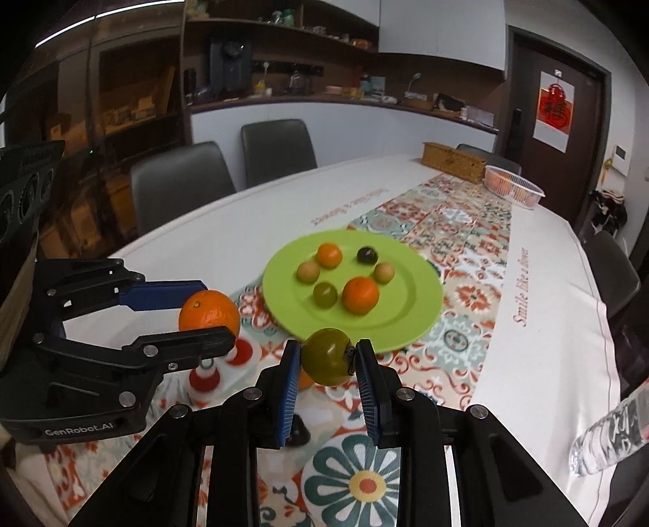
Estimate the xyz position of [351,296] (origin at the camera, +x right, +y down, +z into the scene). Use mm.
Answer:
(25, 19, 262)

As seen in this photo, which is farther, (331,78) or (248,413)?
(331,78)

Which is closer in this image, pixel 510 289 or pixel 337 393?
pixel 337 393

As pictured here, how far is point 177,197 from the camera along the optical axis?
72.9 cm

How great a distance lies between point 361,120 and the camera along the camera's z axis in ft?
4.84

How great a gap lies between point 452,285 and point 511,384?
0.547 feet

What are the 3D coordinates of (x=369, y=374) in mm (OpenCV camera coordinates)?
(16, 36, 89)

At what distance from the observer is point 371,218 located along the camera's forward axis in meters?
0.47

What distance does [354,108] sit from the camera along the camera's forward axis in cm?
137.6

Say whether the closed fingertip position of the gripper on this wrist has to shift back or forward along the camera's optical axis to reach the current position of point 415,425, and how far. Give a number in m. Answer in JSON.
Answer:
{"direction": "back", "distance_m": 0.069}

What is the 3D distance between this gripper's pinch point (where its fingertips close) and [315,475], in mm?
117

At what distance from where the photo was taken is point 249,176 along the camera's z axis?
971 millimetres

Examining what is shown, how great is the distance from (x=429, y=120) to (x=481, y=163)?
109.6 centimetres

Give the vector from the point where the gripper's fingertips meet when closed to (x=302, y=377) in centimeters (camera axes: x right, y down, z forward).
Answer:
(-2.3, 4.6, 6.7)

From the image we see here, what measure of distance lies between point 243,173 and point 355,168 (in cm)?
56.1

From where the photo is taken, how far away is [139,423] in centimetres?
5.8

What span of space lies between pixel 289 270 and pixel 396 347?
0.17 meters

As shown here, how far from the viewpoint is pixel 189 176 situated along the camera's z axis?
74.1 cm

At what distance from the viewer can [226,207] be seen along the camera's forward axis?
0.50 meters

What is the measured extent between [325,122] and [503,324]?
1.41 m

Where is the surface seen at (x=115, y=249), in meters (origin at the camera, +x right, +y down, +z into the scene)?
(-0.928, -0.131, 0.792)

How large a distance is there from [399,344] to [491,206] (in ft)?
2.06

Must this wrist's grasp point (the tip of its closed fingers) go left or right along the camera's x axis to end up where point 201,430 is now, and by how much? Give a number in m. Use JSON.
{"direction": "left", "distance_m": 0.042}

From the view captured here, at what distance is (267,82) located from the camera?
1.21m

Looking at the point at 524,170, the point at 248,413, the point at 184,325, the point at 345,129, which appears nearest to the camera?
the point at 248,413

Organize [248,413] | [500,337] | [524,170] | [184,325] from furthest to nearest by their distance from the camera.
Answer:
[524,170]
[500,337]
[184,325]
[248,413]

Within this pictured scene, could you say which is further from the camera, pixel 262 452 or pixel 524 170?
pixel 524 170
